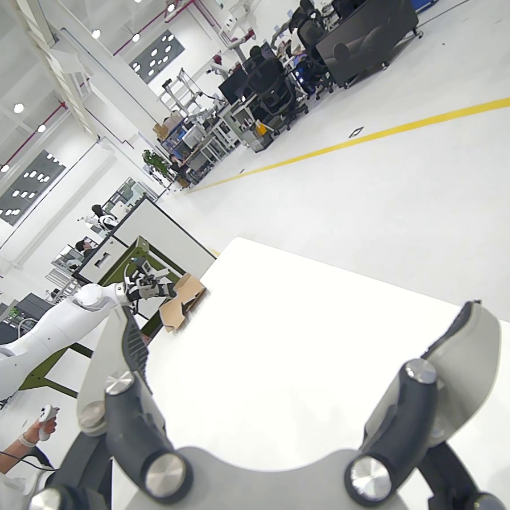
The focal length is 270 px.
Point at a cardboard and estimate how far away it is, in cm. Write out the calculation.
Pixel: (188, 288)
Opposite edges: (164, 326), (196, 278)
Size in pixels = √((196 - 164)² + (326 - 278)²) = 58 px
Physical size ≈ 16.1 cm
Depth = focal length × physical size / size in pixels = 270 × 16.1 / 58 = 74.9 cm
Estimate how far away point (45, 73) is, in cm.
424.6
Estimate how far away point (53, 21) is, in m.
3.528
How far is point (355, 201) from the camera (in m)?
1.705
